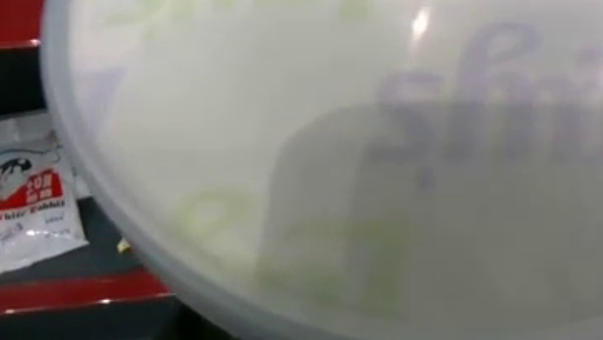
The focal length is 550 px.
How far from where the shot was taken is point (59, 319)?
3.546 feet

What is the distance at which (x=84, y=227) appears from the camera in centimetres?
75.2

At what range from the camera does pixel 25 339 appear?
1066 millimetres

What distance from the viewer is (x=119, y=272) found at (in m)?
0.72

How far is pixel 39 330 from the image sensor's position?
1.07 meters

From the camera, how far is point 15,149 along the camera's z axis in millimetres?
778
